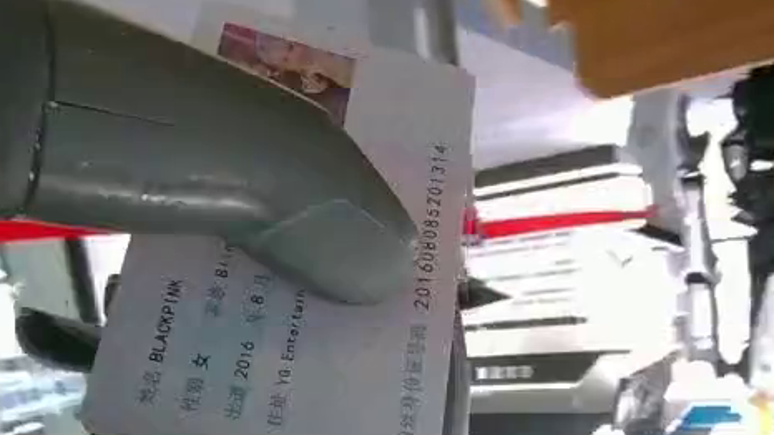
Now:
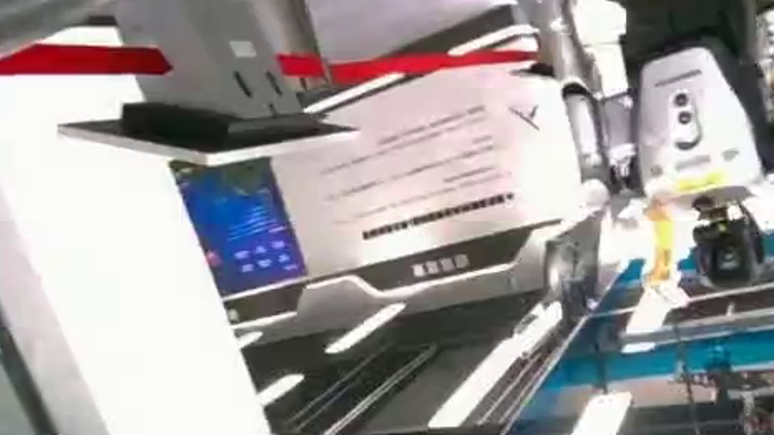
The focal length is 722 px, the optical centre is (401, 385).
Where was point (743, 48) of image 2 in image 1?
out of view
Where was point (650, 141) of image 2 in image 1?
[765, 341]
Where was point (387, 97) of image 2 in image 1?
[482, 208]
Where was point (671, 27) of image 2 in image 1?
out of view
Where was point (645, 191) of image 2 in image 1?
[752, 381]
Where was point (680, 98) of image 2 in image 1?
out of view
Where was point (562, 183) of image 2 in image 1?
[637, 316]
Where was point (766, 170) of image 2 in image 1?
out of view
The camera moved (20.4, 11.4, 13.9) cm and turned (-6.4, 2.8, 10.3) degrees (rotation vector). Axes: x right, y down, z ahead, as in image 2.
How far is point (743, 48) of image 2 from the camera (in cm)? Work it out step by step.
Match in image 1: out of view, so can't triangulate
Depth ≈ 169.0 cm
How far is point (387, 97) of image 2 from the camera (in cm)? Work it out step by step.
Match in image 1: (482, 208)
Lens distortion: small
With the camera's turn undone = (482, 208) rotated by (6.4, -2.8, -10.3) degrees = (407, 112)
Shift in x = 407 - 387 = 20 px
Pixels from centre = 407 - 401 = 6 px
Depth = (focal length · move right - pixels from centre · move ahead) / shift = (722 · 20.4 - 6 · 13.9) / 20 = (14728.8 - 83.4) / 20 = 14645.4 / 20 = 732.3 cm
